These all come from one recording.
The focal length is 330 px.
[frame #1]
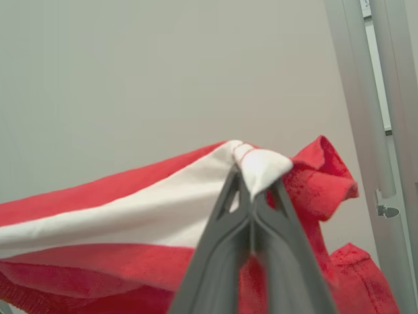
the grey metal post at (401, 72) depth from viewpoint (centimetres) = 35
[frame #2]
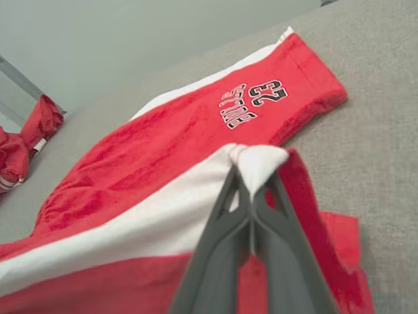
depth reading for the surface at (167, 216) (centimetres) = 12
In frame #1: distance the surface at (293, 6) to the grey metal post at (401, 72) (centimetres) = 15
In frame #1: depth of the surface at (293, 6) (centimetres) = 38
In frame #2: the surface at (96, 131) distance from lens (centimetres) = 50
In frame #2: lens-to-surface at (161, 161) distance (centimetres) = 32
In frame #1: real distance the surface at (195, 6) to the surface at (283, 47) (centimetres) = 14
